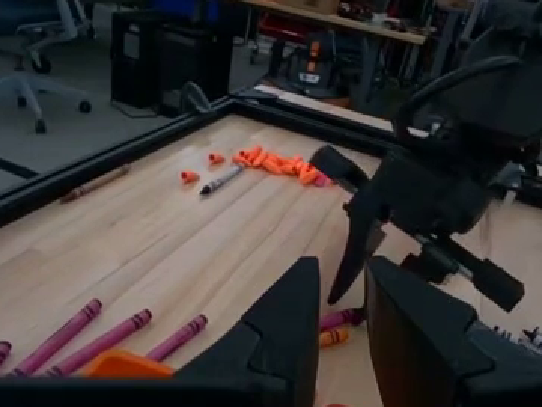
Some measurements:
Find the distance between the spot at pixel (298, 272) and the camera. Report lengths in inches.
3.8 inches
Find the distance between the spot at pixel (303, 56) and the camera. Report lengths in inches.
113.9 inches
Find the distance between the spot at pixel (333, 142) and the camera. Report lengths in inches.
27.9 inches
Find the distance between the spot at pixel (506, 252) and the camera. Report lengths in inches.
20.0 inches
